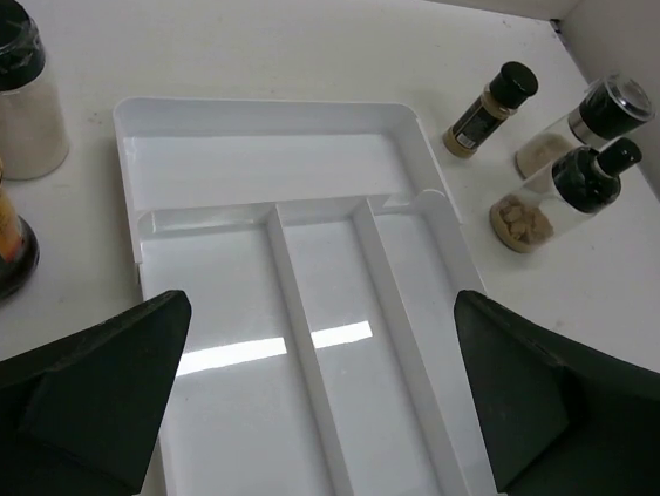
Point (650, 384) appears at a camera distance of 7.1 centimeters.
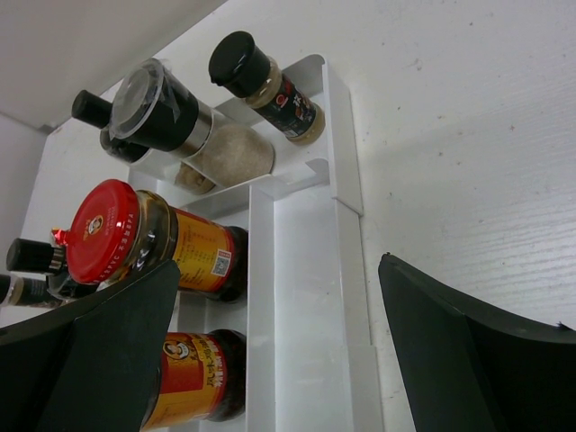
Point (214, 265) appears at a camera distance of 25.5 centimeters.
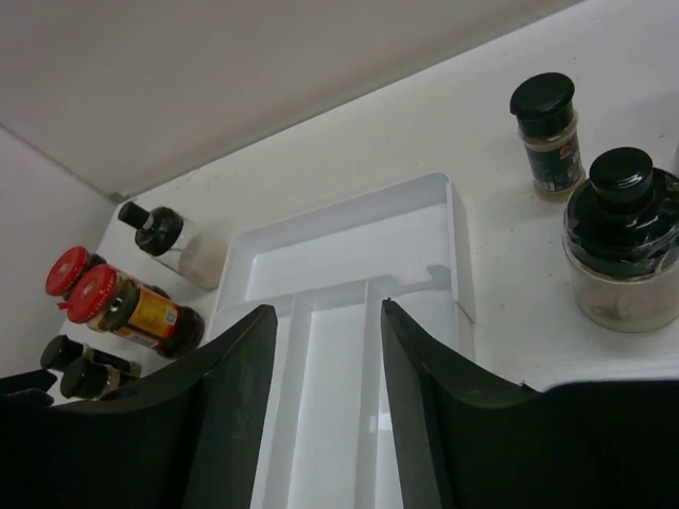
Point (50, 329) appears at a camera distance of 75.9 centimeters.
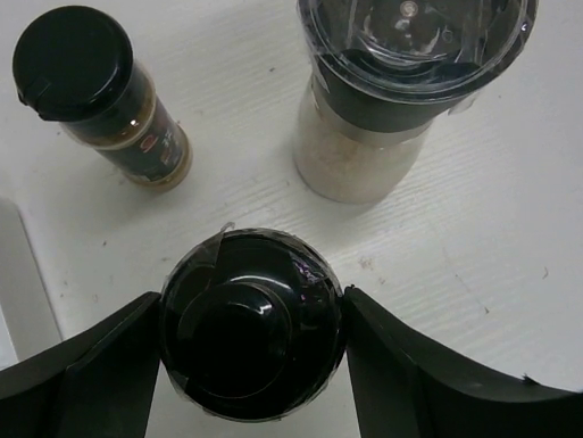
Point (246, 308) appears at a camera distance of 11.2 centimeters.
